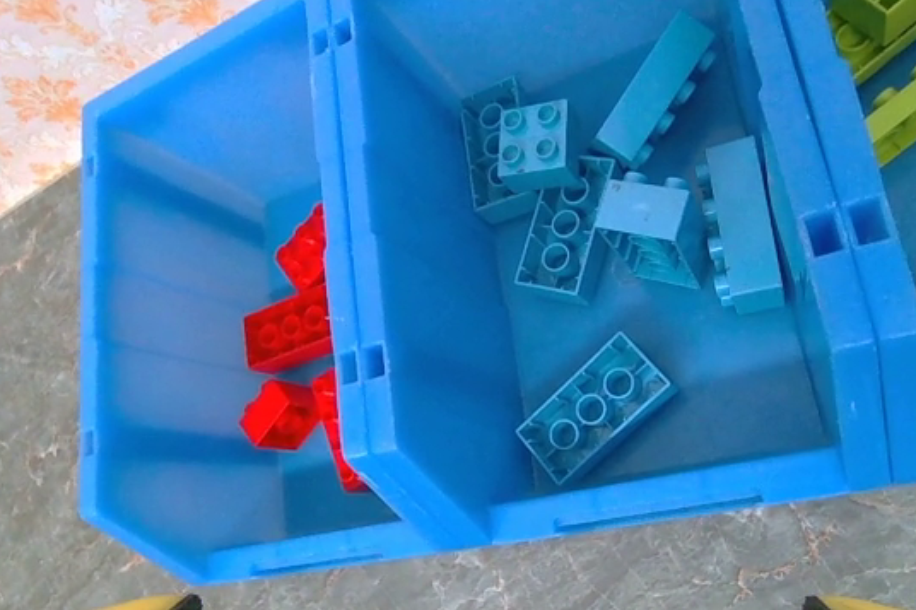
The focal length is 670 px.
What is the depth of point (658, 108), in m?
0.28
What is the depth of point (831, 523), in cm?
26.1
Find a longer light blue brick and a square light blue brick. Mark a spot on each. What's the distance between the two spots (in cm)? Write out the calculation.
Longer light blue brick: at (645, 115), depth ≈ 28.5 cm
Square light blue brick: at (651, 222), depth ≈ 24.0 cm
Difference across the image ≈ 5.7 cm
Depth difference = 28.5 - 24.0 = 4.5 cm
Straight-line distance = √(difference across the image² + depth difference²) = √(5.7² + 4.5²) = 7.3 cm
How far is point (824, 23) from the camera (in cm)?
18.1
